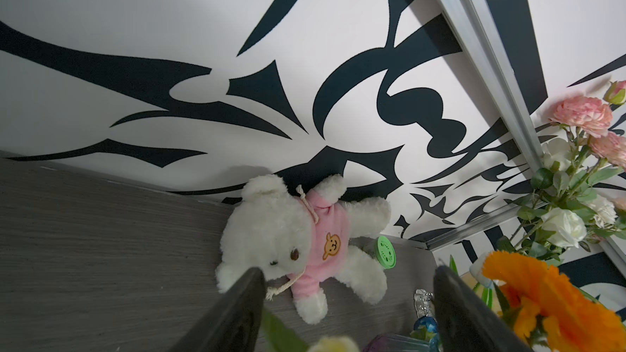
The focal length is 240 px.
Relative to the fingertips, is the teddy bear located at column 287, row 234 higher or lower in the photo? Higher
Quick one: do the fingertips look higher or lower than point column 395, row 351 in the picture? Higher
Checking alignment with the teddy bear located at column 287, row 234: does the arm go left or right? Left!
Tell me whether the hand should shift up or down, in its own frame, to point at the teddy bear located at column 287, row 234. Down
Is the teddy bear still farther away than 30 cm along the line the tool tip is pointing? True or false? False
